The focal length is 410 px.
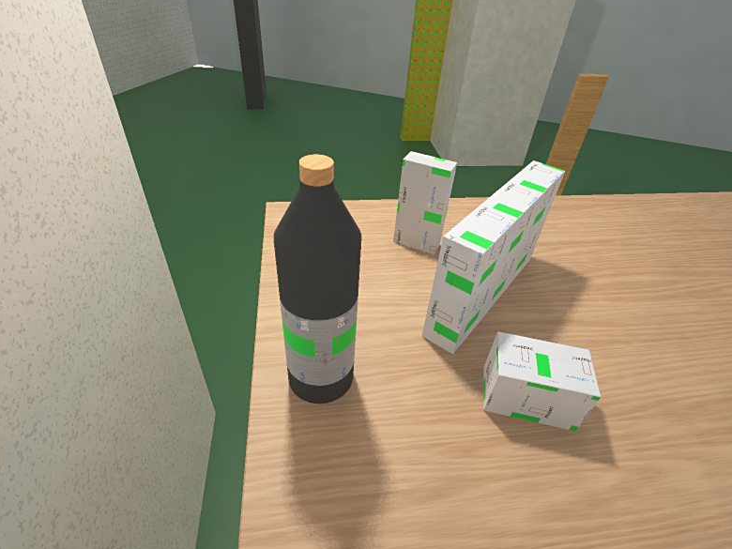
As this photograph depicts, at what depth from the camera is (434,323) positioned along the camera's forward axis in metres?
0.59

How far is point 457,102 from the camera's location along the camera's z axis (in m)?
2.69

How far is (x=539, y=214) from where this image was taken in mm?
656

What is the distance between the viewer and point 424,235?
0.77 metres

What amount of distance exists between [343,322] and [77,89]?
0.55m

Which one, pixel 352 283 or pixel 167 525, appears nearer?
pixel 352 283

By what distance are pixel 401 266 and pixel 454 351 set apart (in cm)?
20.9

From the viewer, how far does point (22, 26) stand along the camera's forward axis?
49.8cm

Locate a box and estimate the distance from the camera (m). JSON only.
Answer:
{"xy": [488, 253], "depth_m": 0.503}

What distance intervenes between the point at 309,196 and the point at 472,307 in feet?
0.99

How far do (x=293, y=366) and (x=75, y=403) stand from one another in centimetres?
33.2

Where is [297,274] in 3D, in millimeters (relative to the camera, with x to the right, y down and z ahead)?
(-66, 0, 393)

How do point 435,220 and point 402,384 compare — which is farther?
point 435,220

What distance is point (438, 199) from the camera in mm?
713

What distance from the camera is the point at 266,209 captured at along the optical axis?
2.867 feet

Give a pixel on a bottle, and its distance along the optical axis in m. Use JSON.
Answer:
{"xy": [318, 284], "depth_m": 0.397}

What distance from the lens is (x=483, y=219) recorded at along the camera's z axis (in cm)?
54.2

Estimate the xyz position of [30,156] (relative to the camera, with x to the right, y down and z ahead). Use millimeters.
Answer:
(-409, -144, 502)

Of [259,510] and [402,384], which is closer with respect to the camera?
[259,510]
